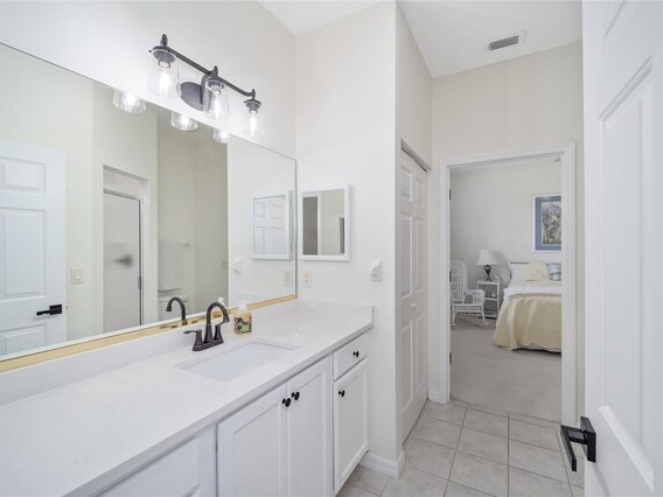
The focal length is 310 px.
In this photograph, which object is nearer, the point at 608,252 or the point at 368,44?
the point at 608,252

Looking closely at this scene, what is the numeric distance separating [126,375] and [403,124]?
1.95m

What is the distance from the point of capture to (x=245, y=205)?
191cm

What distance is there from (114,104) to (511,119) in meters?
2.65

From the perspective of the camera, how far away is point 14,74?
38.8 inches

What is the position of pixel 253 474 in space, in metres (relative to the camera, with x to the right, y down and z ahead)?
(-0.27, 0.77, 1.06)

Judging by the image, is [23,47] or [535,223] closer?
[23,47]

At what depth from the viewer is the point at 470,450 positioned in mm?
2035

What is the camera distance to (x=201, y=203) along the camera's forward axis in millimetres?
1638

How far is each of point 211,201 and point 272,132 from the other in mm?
660

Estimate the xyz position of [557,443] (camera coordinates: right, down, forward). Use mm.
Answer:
(1545, 1336, 2082)

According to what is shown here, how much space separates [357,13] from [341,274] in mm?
1682

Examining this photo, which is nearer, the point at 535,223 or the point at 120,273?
the point at 120,273

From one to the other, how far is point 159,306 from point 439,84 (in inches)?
110

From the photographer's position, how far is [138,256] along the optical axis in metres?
1.35

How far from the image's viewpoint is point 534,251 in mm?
5482

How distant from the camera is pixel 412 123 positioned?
2.18 meters

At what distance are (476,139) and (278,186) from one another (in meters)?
1.73

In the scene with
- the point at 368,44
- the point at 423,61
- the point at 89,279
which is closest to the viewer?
the point at 89,279

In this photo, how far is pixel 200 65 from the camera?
5.00ft

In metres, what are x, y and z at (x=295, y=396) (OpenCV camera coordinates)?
(-0.14, 0.60, 1.25)

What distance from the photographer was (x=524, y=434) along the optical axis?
86.4 inches

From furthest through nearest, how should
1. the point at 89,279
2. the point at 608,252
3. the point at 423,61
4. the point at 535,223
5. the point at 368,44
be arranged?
the point at 535,223 → the point at 423,61 → the point at 368,44 → the point at 89,279 → the point at 608,252
